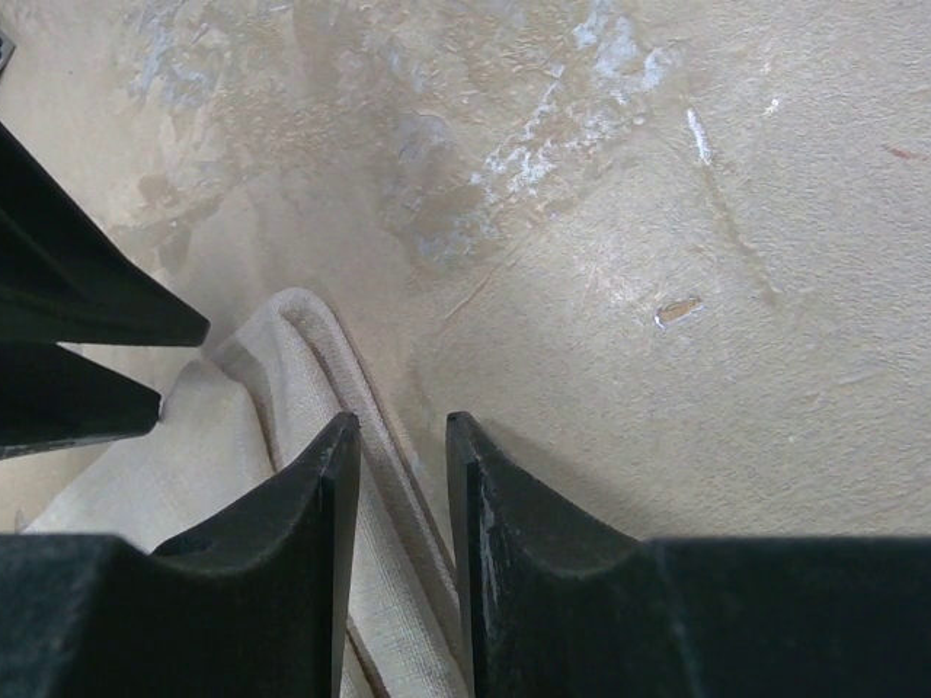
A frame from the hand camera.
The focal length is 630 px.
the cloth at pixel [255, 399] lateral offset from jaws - Left: 1.8 in
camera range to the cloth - 7.7 in
